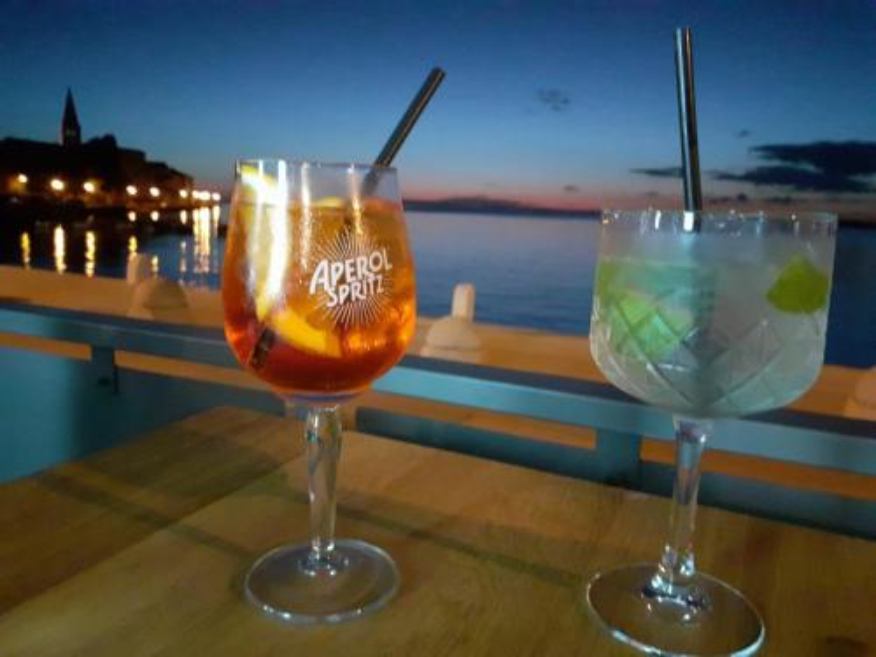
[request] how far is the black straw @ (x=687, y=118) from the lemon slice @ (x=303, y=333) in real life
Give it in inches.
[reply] 8.3in
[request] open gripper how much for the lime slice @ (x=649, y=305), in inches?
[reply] 1.9in
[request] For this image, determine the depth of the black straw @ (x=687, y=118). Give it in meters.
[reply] 0.479m
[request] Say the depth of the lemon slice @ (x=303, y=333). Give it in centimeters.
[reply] 43.5cm
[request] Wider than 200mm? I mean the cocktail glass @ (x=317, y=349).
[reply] no
